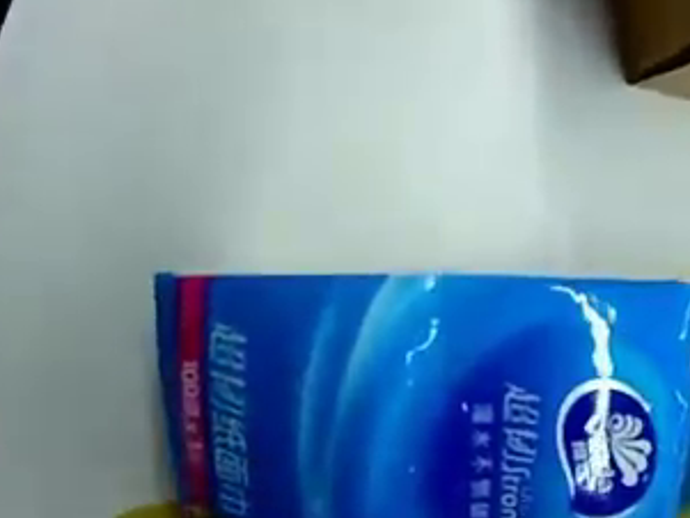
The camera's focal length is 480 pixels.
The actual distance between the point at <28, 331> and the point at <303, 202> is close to 9.1 cm.
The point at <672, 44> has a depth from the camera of 10.7 cm.
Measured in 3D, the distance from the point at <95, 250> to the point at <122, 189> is 1.9 cm.
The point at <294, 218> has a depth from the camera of 12.7 cm.
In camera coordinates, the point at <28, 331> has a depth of 12.1 cm.
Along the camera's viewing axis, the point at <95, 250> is 12.3 cm out.
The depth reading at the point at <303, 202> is 12.7 cm.
